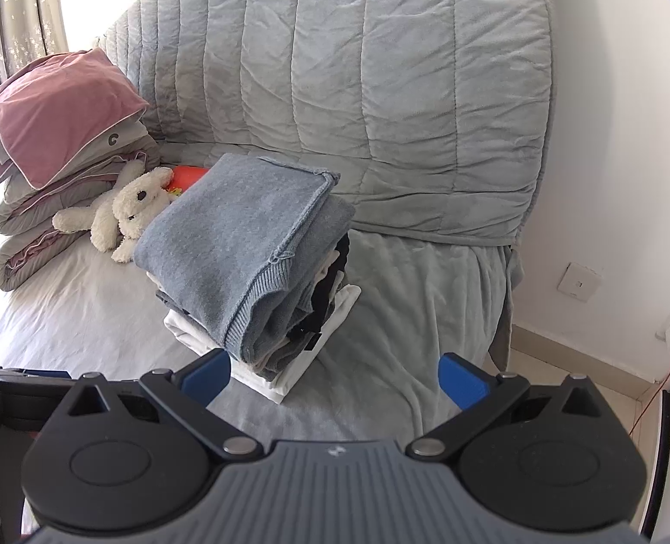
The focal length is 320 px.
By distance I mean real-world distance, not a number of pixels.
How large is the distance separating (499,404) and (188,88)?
2.729 feet

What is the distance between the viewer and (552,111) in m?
0.294

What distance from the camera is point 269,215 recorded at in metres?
0.252

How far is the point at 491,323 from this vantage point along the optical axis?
41.9 centimetres

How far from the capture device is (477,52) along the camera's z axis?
0.970 ft

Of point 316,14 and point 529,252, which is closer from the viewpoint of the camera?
point 316,14

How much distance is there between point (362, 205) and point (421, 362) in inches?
9.66

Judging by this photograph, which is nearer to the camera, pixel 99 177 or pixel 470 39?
pixel 470 39

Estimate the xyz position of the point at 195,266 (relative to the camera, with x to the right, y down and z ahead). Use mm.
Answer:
(-119, -5, 255)

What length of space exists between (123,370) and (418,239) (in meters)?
0.447

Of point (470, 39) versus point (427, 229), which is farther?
point (427, 229)

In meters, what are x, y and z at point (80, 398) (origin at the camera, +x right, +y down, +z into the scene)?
(-0.069, 0.034, 0.061)

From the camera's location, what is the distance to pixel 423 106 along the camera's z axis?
36.9 centimetres

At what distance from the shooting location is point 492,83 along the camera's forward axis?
1.000 feet

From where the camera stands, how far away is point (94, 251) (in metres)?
0.553

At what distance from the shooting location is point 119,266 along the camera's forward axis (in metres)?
0.503

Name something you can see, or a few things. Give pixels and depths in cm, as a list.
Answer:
- quilted grey headboard [375, 98]: 40.0 cm

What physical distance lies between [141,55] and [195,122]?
0.427 m
